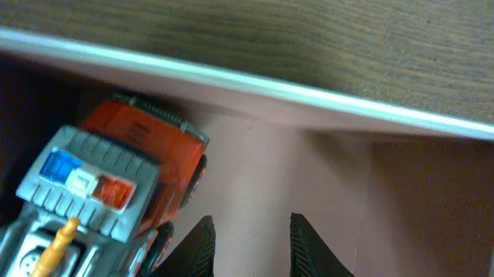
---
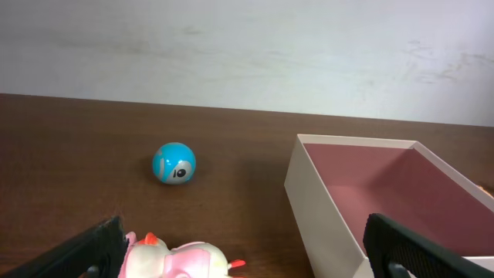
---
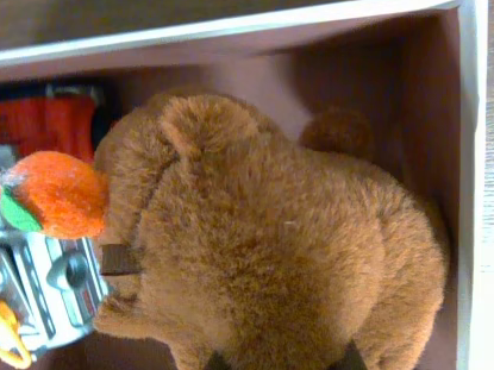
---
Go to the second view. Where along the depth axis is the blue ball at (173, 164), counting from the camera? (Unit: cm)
around 33.1 centimetres
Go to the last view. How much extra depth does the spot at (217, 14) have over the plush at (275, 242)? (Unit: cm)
around 10.0 centimetres
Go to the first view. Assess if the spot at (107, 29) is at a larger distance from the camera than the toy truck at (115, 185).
yes
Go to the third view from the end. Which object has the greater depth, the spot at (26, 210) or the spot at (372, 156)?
the spot at (372, 156)
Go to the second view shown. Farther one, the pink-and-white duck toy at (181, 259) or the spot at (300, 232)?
the spot at (300, 232)
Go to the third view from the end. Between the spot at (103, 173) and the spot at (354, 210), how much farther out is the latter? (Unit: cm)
around 7.9 centimetres
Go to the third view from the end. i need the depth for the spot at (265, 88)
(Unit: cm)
around 7.0 centimetres
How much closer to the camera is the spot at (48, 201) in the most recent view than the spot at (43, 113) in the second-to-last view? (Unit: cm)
40.1 centimetres
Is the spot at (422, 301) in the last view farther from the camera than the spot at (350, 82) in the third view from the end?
no
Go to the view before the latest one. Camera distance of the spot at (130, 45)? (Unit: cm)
around 52.5 centimetres
